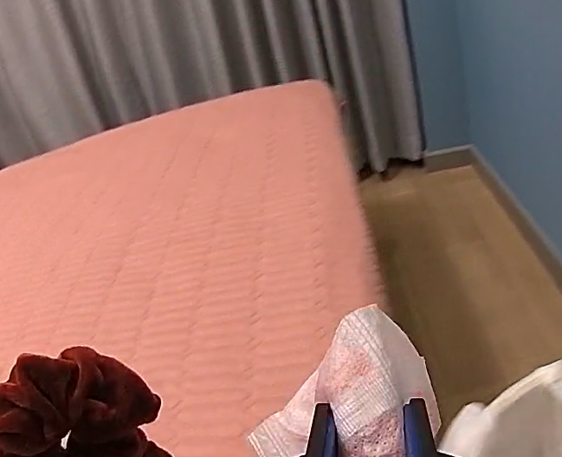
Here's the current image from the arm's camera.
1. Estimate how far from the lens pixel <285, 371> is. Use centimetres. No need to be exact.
45cm
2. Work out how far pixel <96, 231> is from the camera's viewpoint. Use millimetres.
822mm
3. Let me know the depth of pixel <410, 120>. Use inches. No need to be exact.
69in
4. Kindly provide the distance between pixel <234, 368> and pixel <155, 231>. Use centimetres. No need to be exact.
34cm
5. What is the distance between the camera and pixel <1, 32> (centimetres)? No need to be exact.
159cm
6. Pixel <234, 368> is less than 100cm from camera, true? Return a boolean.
true
